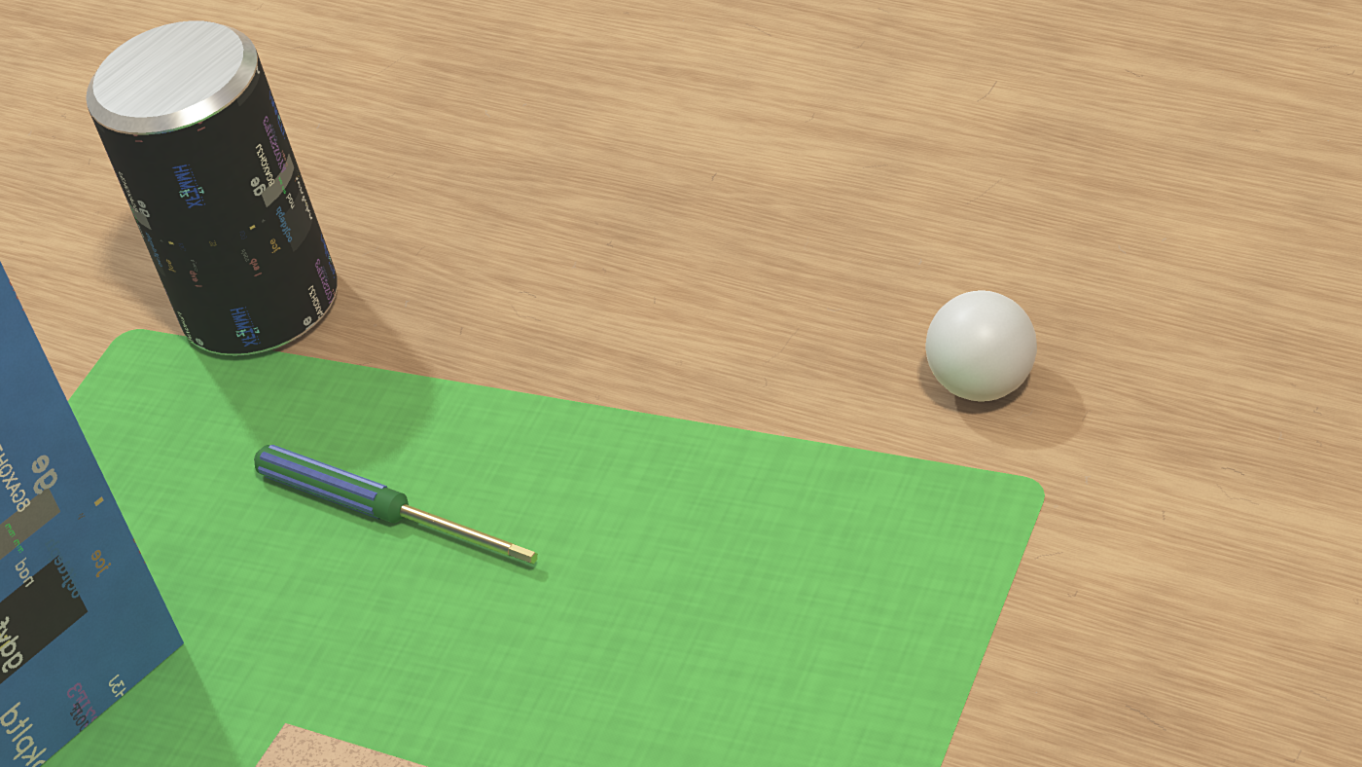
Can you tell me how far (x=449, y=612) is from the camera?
0.889m

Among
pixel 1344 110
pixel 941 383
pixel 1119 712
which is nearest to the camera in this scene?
pixel 1119 712

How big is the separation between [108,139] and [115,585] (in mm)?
177

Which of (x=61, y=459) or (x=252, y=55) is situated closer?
(x=61, y=459)

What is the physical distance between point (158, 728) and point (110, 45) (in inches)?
16.68

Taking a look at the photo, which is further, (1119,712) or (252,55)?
(252,55)

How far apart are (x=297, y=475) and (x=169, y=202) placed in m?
0.113

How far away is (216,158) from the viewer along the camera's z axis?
936 mm

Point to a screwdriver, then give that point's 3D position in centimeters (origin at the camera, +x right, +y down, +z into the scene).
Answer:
(367, 496), at (-11.5, 4.1, 92.1)

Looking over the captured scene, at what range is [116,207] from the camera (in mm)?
1091

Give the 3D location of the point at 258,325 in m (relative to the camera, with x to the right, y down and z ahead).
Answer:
(-0.166, -0.023, 0.991)

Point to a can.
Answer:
(214, 186)

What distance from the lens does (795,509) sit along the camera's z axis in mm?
895

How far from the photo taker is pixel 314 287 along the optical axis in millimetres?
999

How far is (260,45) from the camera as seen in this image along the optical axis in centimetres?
116.1

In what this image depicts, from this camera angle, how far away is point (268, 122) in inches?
37.45

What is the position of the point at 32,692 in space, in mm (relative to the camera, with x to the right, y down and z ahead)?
(-219, 104, 854)

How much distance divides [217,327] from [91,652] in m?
0.170

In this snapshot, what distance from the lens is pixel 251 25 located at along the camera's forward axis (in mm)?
1173
